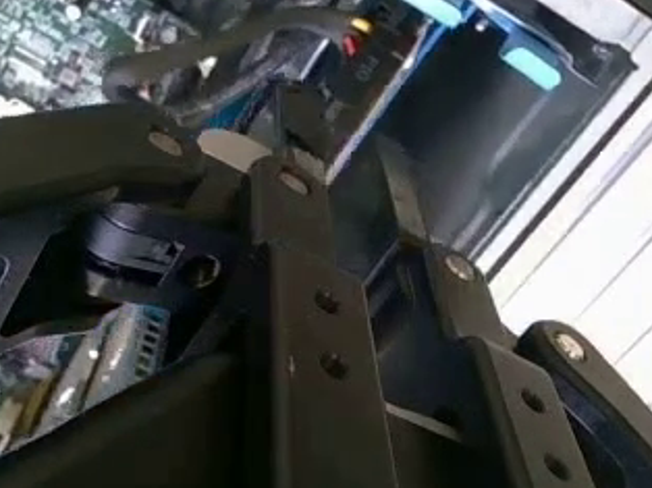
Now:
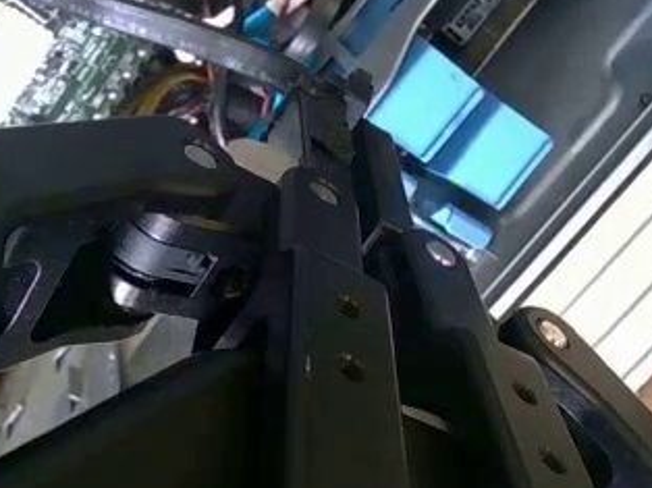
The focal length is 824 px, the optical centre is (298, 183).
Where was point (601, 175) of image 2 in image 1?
hidden
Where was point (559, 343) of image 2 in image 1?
on the gripper
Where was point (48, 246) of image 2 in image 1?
on the gripper
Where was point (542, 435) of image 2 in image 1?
on the gripper
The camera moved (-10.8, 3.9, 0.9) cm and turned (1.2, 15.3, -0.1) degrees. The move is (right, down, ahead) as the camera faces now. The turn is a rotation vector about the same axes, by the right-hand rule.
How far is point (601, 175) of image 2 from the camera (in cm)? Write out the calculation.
In image 1: hidden, so can't triangulate
Estimated depth: about 23.4 cm
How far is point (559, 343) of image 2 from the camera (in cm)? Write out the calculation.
In image 1: it moves with the camera, so can't triangulate
Estimated depth: about 11.5 cm
